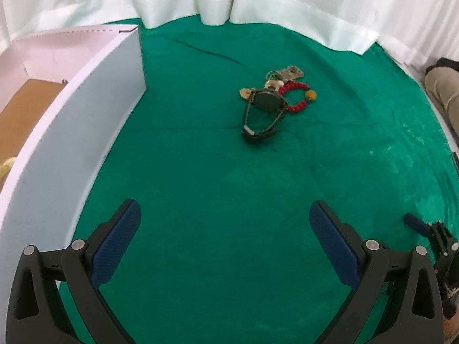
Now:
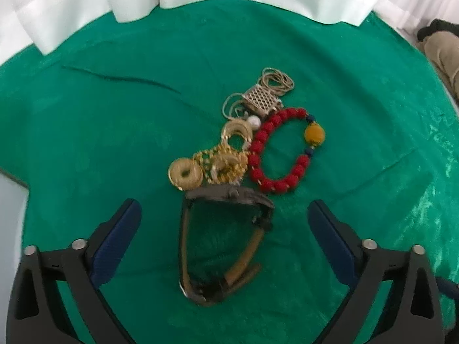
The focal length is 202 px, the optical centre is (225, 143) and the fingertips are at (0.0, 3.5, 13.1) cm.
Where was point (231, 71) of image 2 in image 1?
[271, 63]
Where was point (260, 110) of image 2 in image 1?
[284, 79]
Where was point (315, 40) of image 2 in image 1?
[322, 57]
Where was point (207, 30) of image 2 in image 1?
[259, 41]
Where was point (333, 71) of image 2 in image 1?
[328, 73]
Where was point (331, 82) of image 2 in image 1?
[326, 78]
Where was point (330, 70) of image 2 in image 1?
[327, 72]
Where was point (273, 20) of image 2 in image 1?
[298, 42]
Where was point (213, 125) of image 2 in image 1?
[261, 81]
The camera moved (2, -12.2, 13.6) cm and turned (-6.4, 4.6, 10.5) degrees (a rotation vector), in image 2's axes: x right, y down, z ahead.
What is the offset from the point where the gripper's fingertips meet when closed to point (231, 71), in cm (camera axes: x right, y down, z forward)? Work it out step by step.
Match in image 1: (271, 63)
Lens distortion: too large to triangulate
Depth ≈ 18.2 cm
Right of the camera ≈ 0.6 cm
Down from the camera ≈ -6.8 cm
Offset = (right, down, depth) − fingertips = (0.6, -6.8, 18.2) − (0.0, 3.5, 13.1) = (0.6, -10.3, 5.1) cm
Would closing now pinch that exact spot? no
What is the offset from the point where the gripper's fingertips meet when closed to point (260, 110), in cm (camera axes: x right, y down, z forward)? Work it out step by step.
Match in image 1: (284, 79)
Lens distortion: too large to triangulate
Depth ≈ 15.2 cm
Right of the camera = (x − centre x) × depth ÷ focal length = (260 − 225) × 15.2 ÷ 202 = 2.6 cm
Down from the camera = (y − centre y) × depth ÷ focal length = (110 − 143) × 15.2 ÷ 202 = -2.5 cm
Offset = (right, down, depth) − fingertips = (2.6, -2.5, 15.2) − (0.0, 3.5, 13.1) = (2.6, -6.0, 2.1) cm
Would closing now pinch that exact spot? no
